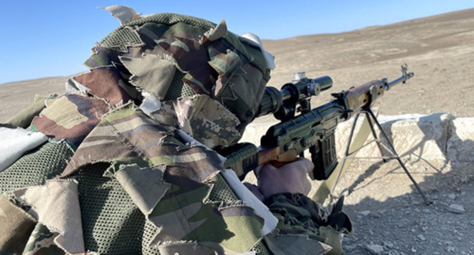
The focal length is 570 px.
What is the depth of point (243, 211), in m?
0.96
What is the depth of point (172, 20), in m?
1.12
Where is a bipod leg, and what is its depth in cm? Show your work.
Location: (397, 155)
Edges: (366, 109), (429, 204)
Apparent span = √((429 − 366)² + (204 − 109)²) = 114 px
Physical span ≈ 39.1 cm
Distance = focal length × physical span ÷ apparent span = 570 × 39.1 ÷ 114 = 195.5 cm
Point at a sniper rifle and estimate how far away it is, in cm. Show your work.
Location: (305, 123)
Edges: (225, 166), (405, 68)
Apparent span = √((405 − 225)² + (166 − 68)²) = 205 px
Physical span ≈ 56.4 cm
Distance = focal length × physical span ÷ apparent span = 570 × 56.4 ÷ 205 = 156.8 cm
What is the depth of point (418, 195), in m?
1.90
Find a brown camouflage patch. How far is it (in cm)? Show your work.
Location: (70, 118)
Edges: (33, 129), (107, 107)
Apparent span = √((107 − 33)² + (129 − 107)²) = 77 px
Physical span ≈ 14.1 cm
Distance = focal length × physical span ÷ apparent span = 570 × 14.1 ÷ 77 = 104.4 cm
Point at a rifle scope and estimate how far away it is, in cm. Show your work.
Location: (292, 95)
Edges: (256, 115), (330, 77)
Apparent span = √((330 − 256)² + (115 − 77)²) = 83 px
Physical span ≈ 22.3 cm
Distance = focal length × physical span ÷ apparent span = 570 × 22.3 ÷ 83 = 153.1 cm
